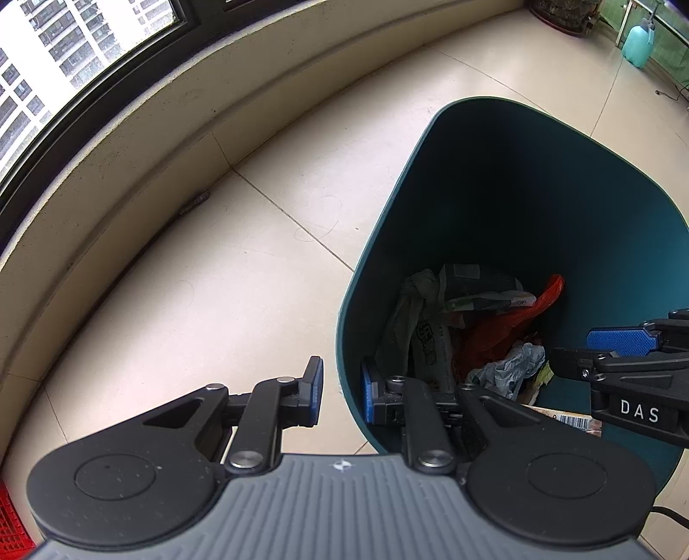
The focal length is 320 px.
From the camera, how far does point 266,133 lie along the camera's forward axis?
1.799 feet

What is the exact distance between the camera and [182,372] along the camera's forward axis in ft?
1.406

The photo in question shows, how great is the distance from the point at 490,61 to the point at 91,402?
3.804ft

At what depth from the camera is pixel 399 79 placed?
1.950ft

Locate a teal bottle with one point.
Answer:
[639, 41]

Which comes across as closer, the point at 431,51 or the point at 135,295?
the point at 135,295

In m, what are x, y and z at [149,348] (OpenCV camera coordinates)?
(-0.316, 0.093, 0.442)

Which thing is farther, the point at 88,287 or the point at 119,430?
the point at 88,287

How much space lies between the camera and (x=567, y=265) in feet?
0.892

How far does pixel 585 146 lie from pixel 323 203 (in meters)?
0.393

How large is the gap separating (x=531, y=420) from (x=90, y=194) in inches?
21.85

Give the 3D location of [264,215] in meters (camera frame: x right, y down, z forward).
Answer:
(-0.134, -0.120, 0.500)

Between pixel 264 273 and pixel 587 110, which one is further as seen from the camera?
pixel 587 110

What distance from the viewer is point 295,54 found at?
1.532 feet

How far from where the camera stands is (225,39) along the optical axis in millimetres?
381

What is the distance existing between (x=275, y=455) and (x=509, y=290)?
1.088 feet

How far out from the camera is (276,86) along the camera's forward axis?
1.602ft

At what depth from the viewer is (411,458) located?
2.48 inches
